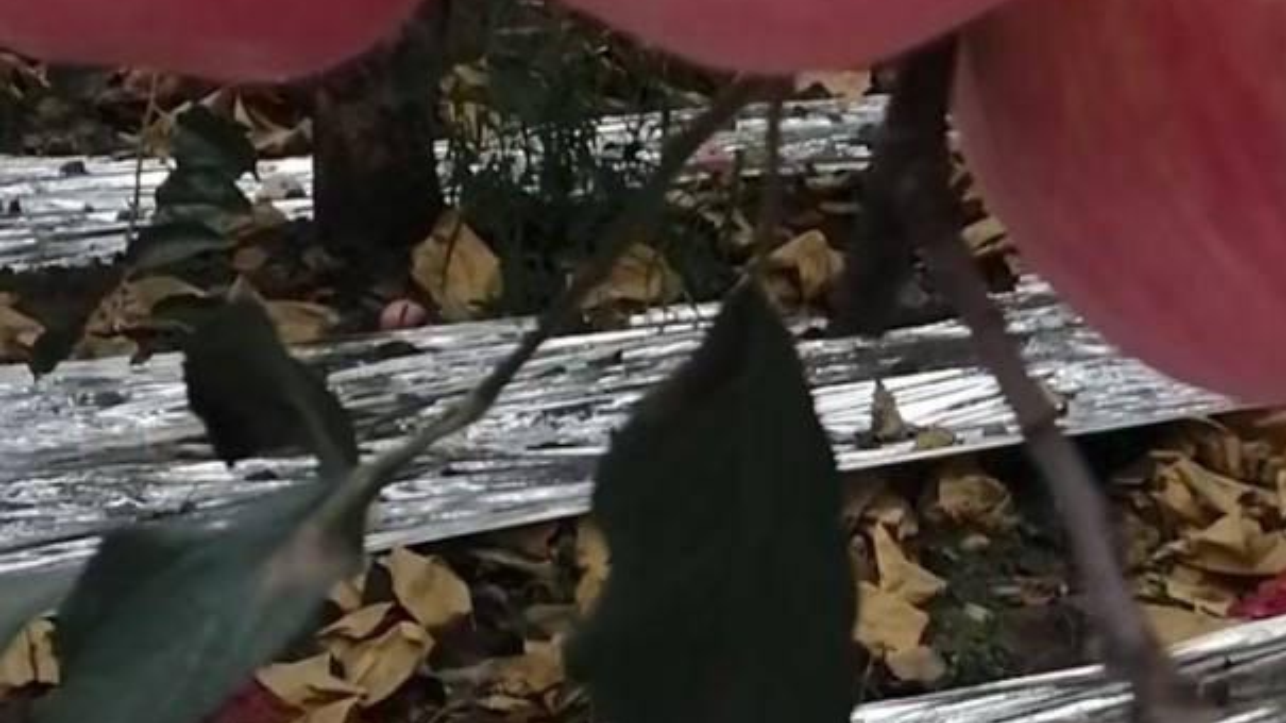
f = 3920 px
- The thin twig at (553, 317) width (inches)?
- 0.1in
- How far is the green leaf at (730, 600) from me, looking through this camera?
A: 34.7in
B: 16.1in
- B: 16.1in
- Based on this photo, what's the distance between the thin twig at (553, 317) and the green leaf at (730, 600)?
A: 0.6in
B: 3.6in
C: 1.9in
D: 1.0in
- C: 1.9in
